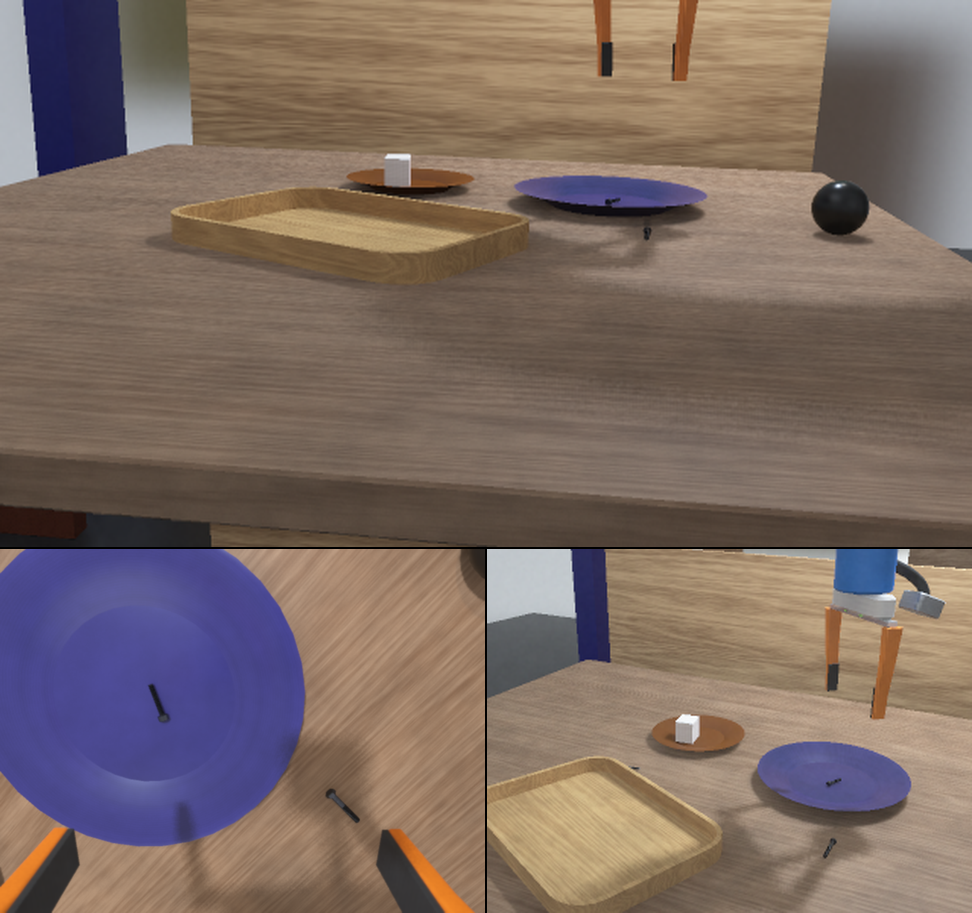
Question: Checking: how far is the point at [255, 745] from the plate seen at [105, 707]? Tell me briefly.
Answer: Roughly 11.1cm in a straight line.

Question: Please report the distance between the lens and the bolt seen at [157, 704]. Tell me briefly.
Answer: Looks like 25.5cm.

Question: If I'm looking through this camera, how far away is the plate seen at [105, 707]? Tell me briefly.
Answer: The camera is 26.0cm from the plate seen at [105, 707].

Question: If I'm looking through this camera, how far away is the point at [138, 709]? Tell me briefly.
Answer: 26.1cm or so.

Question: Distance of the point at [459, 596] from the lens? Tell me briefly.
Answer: Its depth is about 25.1cm.

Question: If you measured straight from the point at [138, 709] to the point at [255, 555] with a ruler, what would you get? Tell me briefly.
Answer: About 13.3cm apart.

